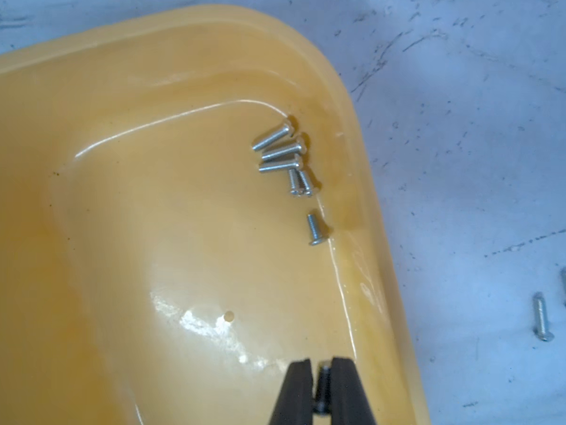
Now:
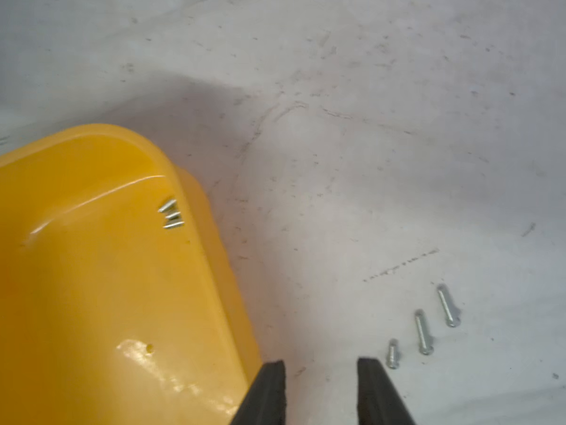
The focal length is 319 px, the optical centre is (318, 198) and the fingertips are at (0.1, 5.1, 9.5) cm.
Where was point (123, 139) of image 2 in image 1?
[268, 33]
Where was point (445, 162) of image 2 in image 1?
out of view
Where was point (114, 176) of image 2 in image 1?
[198, 93]
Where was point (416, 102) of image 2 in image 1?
out of view
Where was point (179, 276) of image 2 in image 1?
[272, 233]
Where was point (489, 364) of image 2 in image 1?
out of view
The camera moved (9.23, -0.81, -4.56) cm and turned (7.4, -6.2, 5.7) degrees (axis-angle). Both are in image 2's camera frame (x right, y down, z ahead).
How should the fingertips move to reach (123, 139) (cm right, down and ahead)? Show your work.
Match in image 1: (268, 33)
Lens distortion: small
With the camera's turn undone = (268, 33) rotated by (-7.4, 6.2, -5.7) degrees = (292, 88)
Parallax in x = 292 - 123 = 169 px
Pixels from centre = 292 - 318 = -26 px
Depth = (focal length · move right - pixels from centre · move ahead) / parallax = (319 · 9.23 - (-26) · (-4.56)) / 169 = (2944.37 - 118.56) / 169 = 2825.81 / 169 = 16.7 cm
Right of the camera ≈ -10.2 cm
Down from the camera ≈ -2.9 cm
From the fingertips = (right, down, depth) - fingertips = (-10.2, -2.9, 16.7) - (0.1, 5.1, 9.5) = (-10.3, -8.0, 7.2) cm
Is that point where the fingertips would close? no
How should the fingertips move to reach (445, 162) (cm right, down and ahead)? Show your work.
Match in image 1: out of view, so can't triangulate
Depth ≈ 22.1 cm
Right of the camera ≈ 8.8 cm
Down from the camera ≈ -2.3 cm
From the fingertips = (right, down, depth) - fingertips = (8.8, -2.3, 22.1) - (0.1, 5.1, 9.5) = (8.7, -7.4, 12.6) cm
Is that point where the fingertips would close? no
